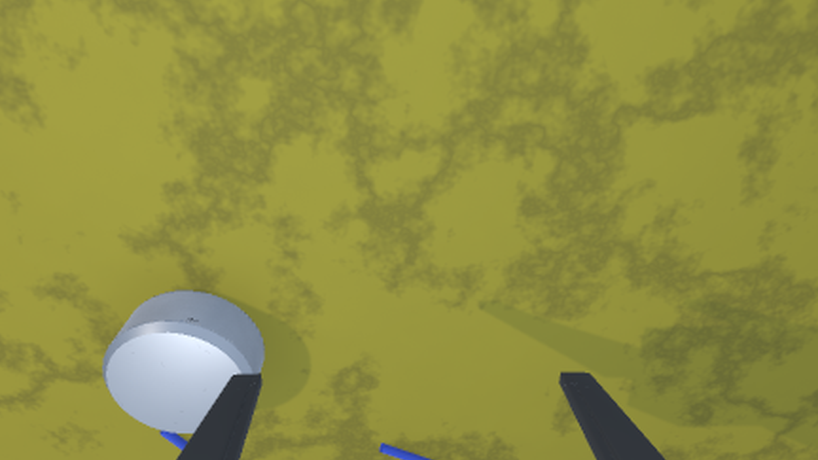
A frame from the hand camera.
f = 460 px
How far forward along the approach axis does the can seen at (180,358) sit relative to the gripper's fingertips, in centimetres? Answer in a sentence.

The forward distance from the fingertips along the gripper's pointing direction to the can seen at (180,358) is 7.7 cm.

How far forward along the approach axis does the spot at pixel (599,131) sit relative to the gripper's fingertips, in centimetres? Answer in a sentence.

The forward distance from the fingertips along the gripper's pointing direction to the spot at pixel (599,131) is 11.0 cm.

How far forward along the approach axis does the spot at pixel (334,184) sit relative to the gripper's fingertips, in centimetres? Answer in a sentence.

The forward distance from the fingertips along the gripper's pointing direction to the spot at pixel (334,184) is 11.0 cm.

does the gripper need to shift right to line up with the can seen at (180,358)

No.

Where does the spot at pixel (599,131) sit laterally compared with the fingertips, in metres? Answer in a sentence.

Seen from the wrist camera, the spot at pixel (599,131) is offset from the fingertips by 0.102 m right.

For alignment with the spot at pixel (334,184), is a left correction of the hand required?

Yes.

